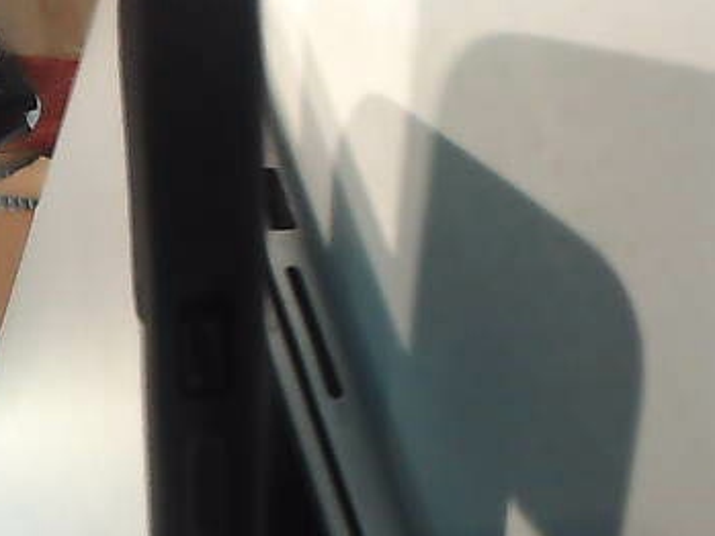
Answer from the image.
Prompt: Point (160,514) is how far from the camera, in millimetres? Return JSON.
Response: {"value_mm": 78}

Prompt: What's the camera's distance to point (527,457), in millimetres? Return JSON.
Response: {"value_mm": 130}

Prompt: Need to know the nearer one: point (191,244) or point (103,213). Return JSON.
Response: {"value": "point (191,244)"}

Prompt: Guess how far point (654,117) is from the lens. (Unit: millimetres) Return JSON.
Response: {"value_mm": 108}

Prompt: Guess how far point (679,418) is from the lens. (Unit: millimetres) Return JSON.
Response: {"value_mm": 109}

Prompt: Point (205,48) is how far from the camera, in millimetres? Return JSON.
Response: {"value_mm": 69}

